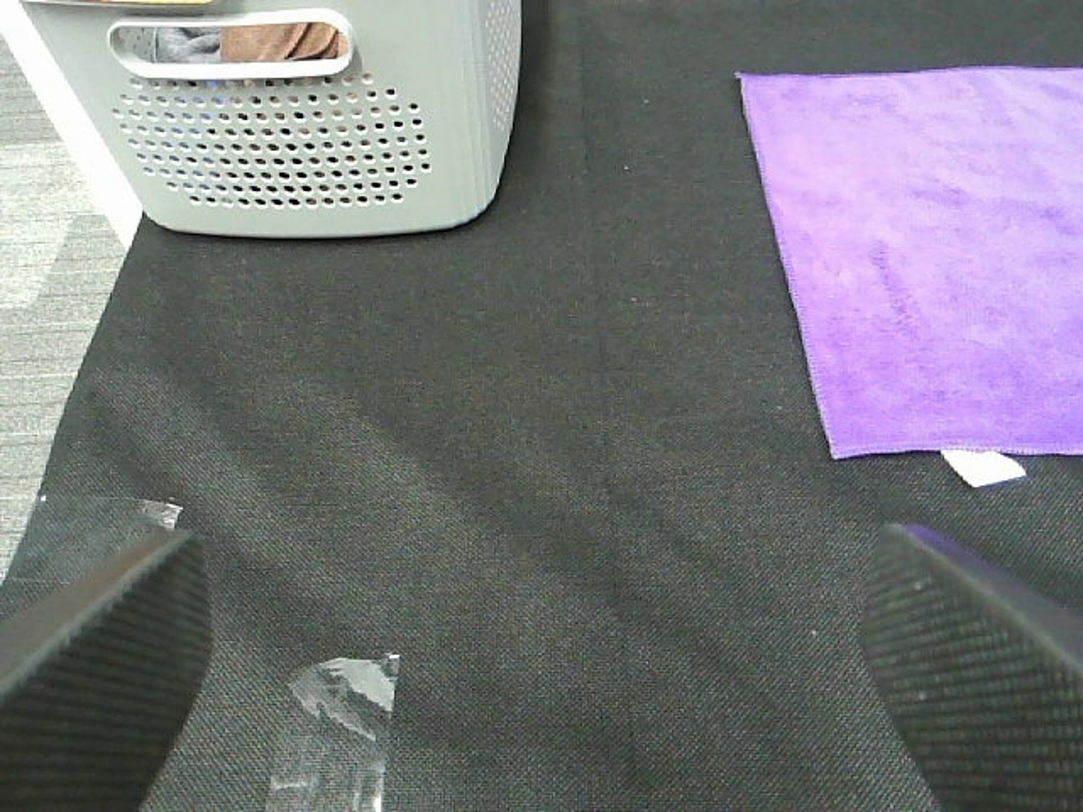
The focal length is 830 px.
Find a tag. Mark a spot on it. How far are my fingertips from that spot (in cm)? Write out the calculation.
Where the fingertips would meet: pixel (538, 588), depth: about 12.1 cm
Tag: pixel (984, 467), depth: about 40.5 cm
Ahead = object depth - fingertip depth = 40.5 - 12.1 = 28.4 cm
Right of the fingertips: about 21.4 cm
Down from the fingertips: about 1.6 cm
Straight-line distance = sqrt(ahead^2 + right^2 + down^2) = sqrt(28.4^2 + 21.4^2 + 1.6^2) = 35.6 cm
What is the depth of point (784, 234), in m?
0.511
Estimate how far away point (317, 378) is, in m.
0.459
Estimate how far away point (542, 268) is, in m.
0.504
